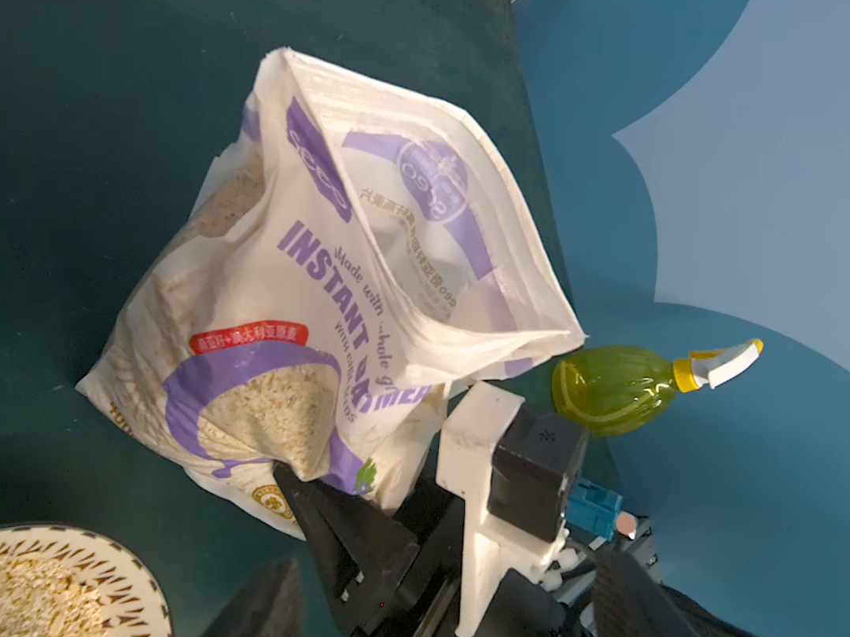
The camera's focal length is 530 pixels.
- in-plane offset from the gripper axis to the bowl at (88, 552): 13.7 centimetres to the left / 9.5 centimetres down
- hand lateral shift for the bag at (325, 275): 3.8 centimetres to the left
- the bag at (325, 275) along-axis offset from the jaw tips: 7.8 centimetres
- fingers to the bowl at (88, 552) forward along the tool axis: 6.9 centimetres
